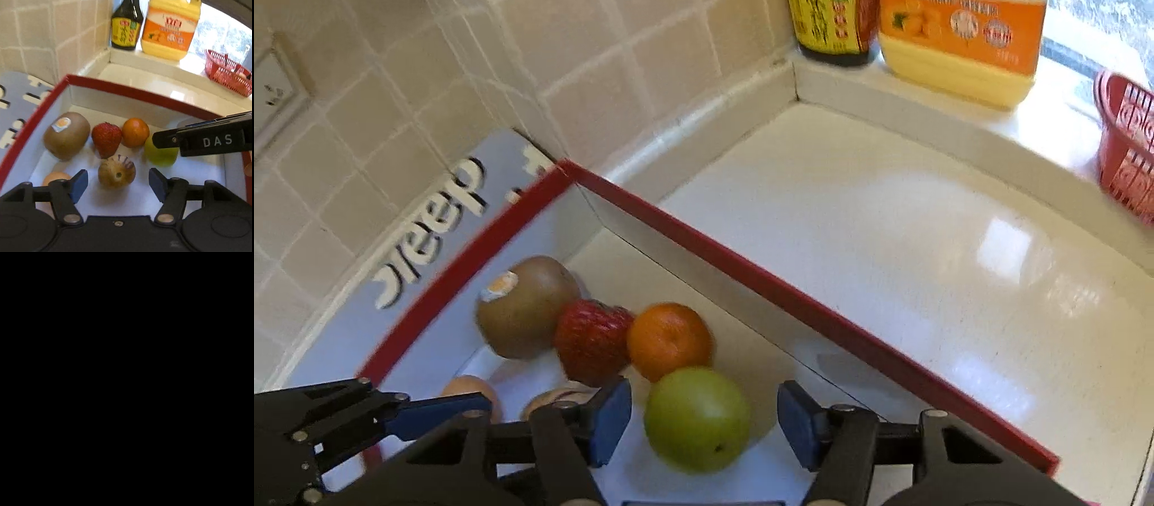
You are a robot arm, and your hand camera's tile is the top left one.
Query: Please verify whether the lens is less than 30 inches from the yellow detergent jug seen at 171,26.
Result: yes
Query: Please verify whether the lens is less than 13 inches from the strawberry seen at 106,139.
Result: yes
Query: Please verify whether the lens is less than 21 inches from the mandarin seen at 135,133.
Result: yes
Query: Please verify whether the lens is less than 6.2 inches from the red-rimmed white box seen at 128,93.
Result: no
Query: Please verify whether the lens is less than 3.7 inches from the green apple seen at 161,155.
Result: no
